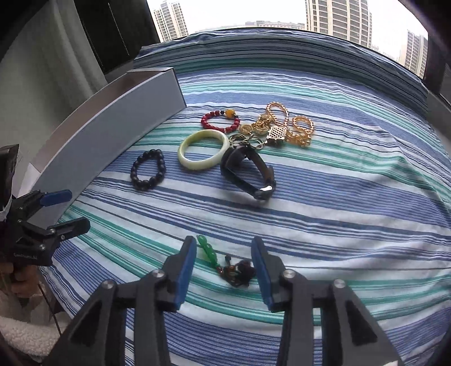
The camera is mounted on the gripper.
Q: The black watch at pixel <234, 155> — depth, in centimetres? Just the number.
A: 20
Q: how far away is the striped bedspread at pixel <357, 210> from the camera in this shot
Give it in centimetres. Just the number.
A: 16
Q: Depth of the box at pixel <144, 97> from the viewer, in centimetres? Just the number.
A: 26
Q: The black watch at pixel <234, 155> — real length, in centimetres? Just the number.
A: 7
